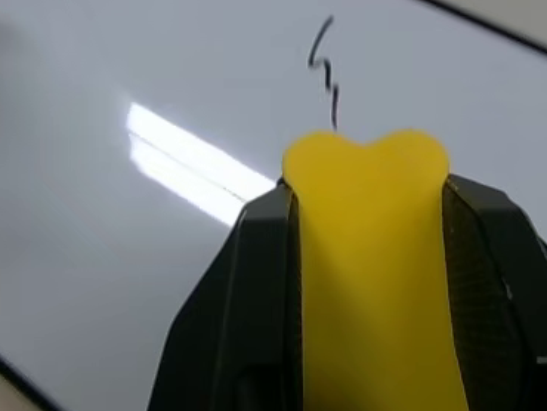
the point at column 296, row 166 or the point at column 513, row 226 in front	The point at column 513, row 226
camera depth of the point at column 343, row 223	10 cm
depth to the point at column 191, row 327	7 cm
